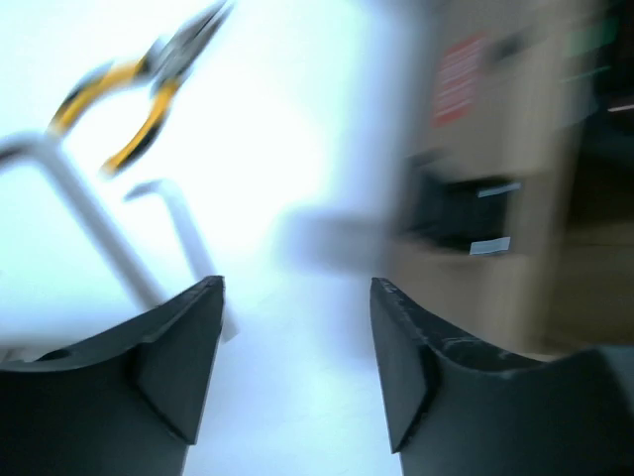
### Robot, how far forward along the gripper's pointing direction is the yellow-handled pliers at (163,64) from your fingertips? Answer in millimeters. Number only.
222

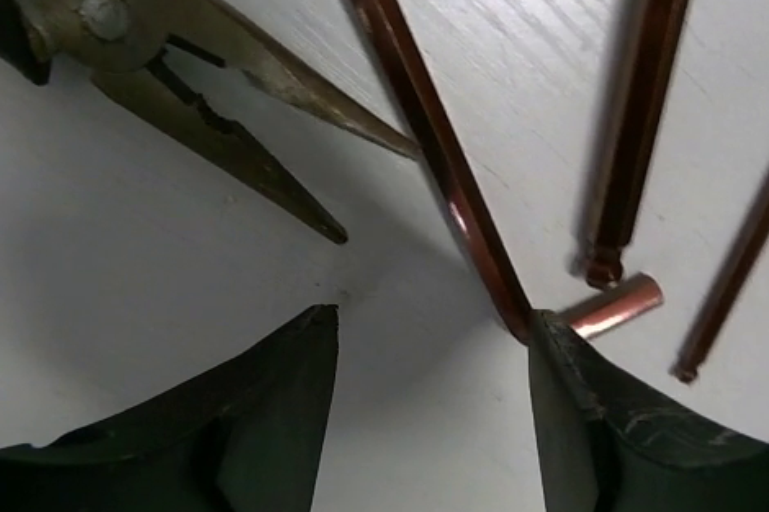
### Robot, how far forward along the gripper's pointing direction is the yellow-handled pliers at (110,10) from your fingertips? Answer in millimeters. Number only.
16

